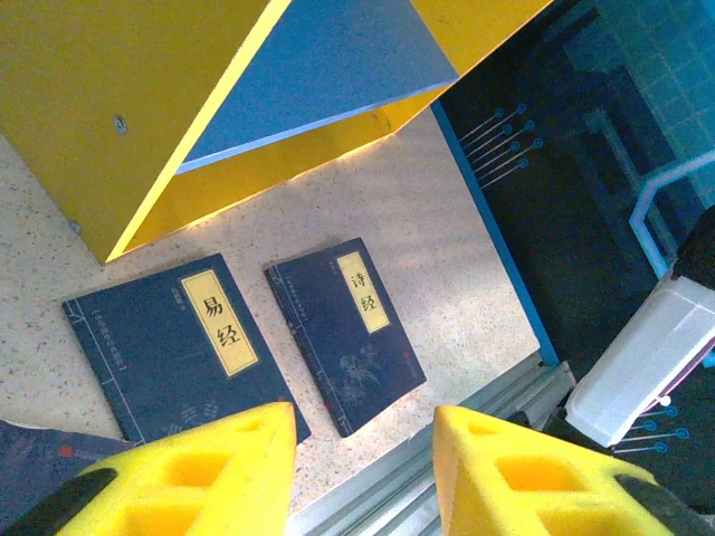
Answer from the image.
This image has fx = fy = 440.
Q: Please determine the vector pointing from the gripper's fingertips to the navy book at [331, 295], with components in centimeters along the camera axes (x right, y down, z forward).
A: (-3.0, -0.4, 37.9)
